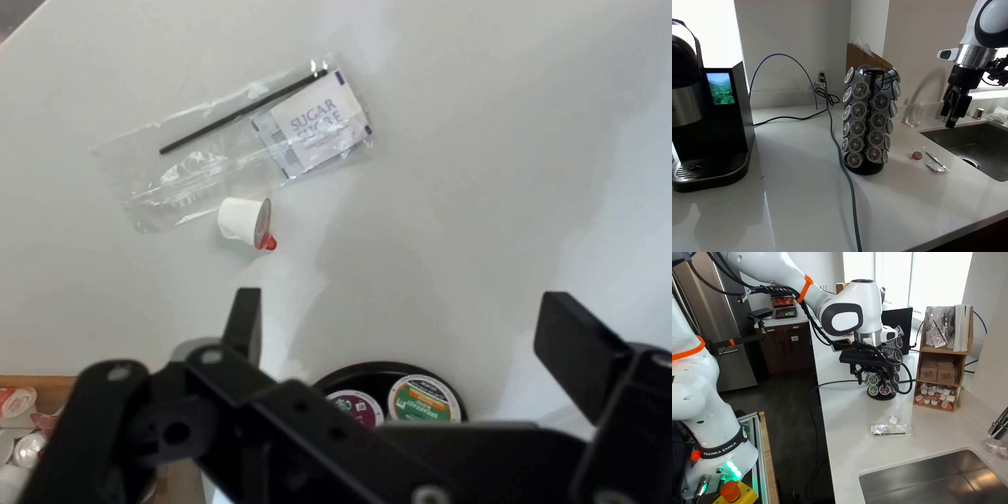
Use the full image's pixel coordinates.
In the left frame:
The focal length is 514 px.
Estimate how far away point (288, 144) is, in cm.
32.6
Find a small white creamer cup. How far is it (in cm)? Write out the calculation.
Pixel: (239, 220)
Edge pixels: (216, 224), (269, 225)
Size in pixels = sqrt((269 - 216)^2 + (225 - 224)^2) = 53 px
Real size ≈ 3.5 cm
Depth = focal length * real size / size in pixels = 514 * 3.5 / 53 = 33.9 cm
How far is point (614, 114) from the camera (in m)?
0.316
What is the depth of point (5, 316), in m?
0.398
